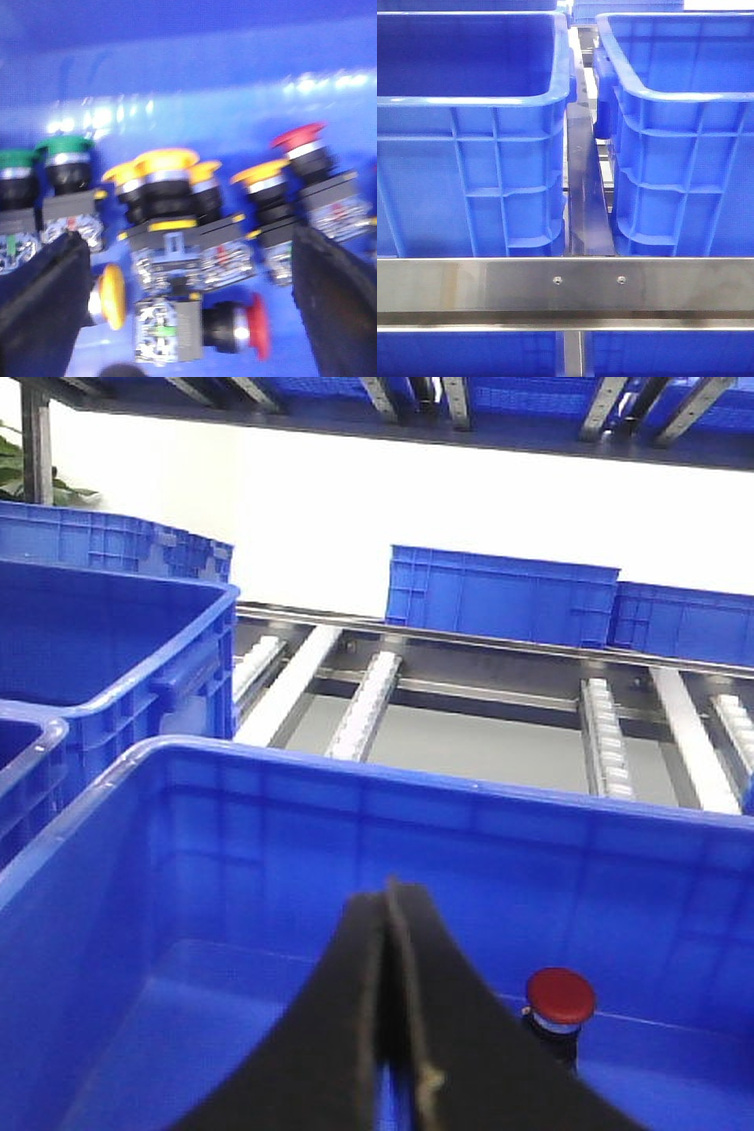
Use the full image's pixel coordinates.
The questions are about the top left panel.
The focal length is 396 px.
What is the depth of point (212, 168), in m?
0.252
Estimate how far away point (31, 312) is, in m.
0.077
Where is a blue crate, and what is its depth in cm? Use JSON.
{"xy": [171, 94], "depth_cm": 29.4}
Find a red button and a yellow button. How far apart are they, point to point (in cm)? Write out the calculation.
Red button: at (256, 328), depth ≈ 22.9 cm
Yellow button: at (112, 296), depth ≈ 23.2 cm
Gap across the image ≈ 8.5 cm
Depth gap = 23.2 − 22.9 = 0.3 cm
Total distance = √(gap across the image² + depth gap²) = √(8.5² + 0.3²) = 8.5 cm
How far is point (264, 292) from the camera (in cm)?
26.3
